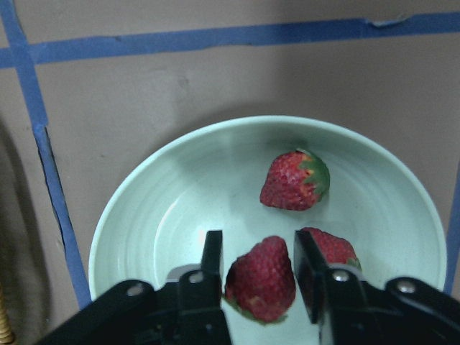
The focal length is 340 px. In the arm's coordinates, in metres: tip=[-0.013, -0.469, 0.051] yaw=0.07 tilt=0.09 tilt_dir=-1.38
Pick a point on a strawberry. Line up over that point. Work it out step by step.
Strawberry: pixel (259, 284)
Where the gripper would land: (259, 252)
Offset right in the image ≈ -0.001 m
Offset up in the image ≈ -0.008 m
Image right, in the arm's axes = (cos(yaw), sin(yaw)) = (cos(0.07), sin(0.07)) = (0.998, 0.070)
Image up, in the arm's axes = (-sin(yaw), cos(yaw)) = (-0.070, 0.998)
Move = offset right · image right + offset up · image up = -0.001 · (0.998, 0.070) + (-0.008) · (-0.070, 0.998) = (0.000, -0.008) m
New position = tip + move = (-0.013, -0.469) + (0.000, -0.008) = (-0.013, -0.477) m
Length of the move = √(0.000² + (-0.008)²) = 0.008 m
Lined up to begin with (within 0.02 m)? 0.008 < 0.02, so yes
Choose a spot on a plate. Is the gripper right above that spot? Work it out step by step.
Plate: pixel (200, 183)
Where the gripper would land: (259, 252)
Offset right in the image ≈ -0.031 m
Offset up in the image ≈ 0.023 m
Image right, in the arm's axes = (cos(yaw), sin(yaw)) = (cos(0.07), sin(0.07)) = (0.998, 0.070)
Image up, in the arm's axes = (-sin(yaw), cos(yaw)) = (-0.070, 0.998)
Move = offset right · image right + offset up · image up = -0.031 · (0.998, 0.070) + 0.023 · (-0.070, 0.998) = (-0.033, 0.021) m
New position = tip + move = (-0.013, -0.469) + (-0.033, 0.021) = (-0.046, -0.448) m
Length of the move = √((-0.033)² + 0.021²) = 0.039 m
Lined up (within 0.02 m)? 0.039 ≥ 0.02, so no
